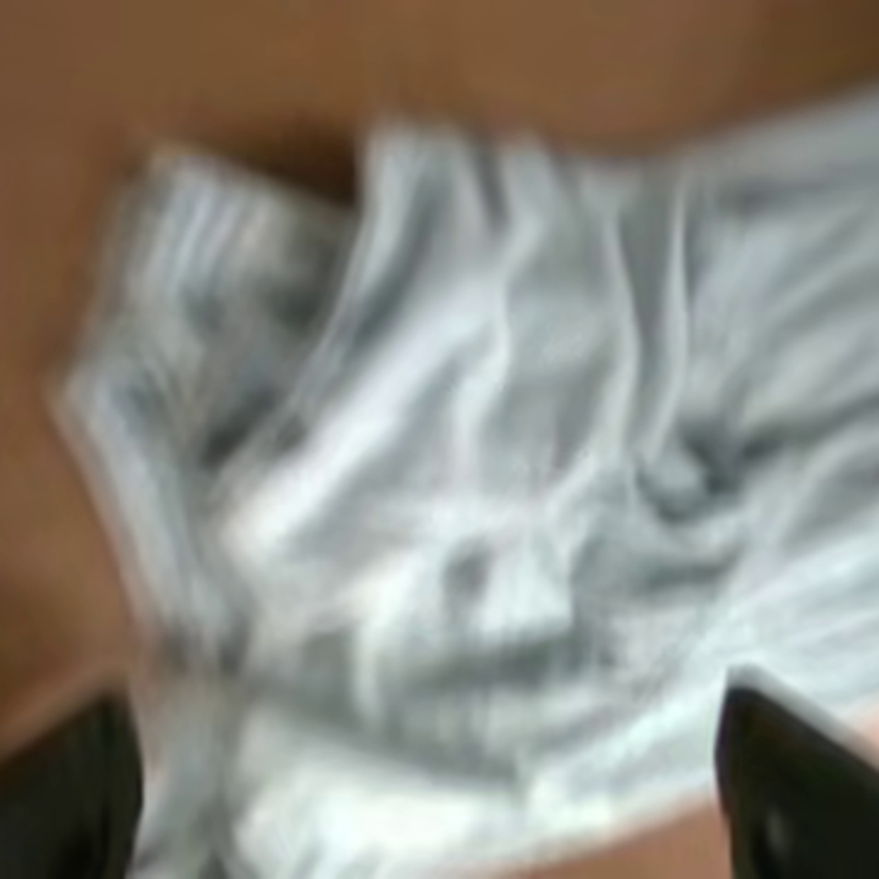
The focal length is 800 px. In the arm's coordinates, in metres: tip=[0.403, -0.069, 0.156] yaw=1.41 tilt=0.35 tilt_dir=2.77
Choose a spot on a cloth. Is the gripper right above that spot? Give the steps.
Cloth: at (575, 430)
Where the gripper would land: (393, 495)
Offset right in the picture ≈ 0.058 m
Offset up in the picture ≈ 0.018 m
Picture right, in the arm's axes = (cos(yaw), sin(yaw)) = (cos(1.41), sin(1.41)) = (0.160, 0.987)
Picture up, in the arm's axes = (-sin(yaw), cos(yaw)) = (-0.987, 0.160)
Move = offset right * picture right + offset up * picture up = 0.058 * (0.160, 0.987) + 0.018 * (-0.987, 0.160) = (-0.008, 0.060) m
Target = tip + move = (0.403, -0.069) + (-0.008, 0.060) = (0.395, -0.009) m
Distance to move = sqrt((-0.008)^2 + 0.060^2) = 0.061 m
Lined up (within 0.02 m)? 0.061 >= 0.02, so no
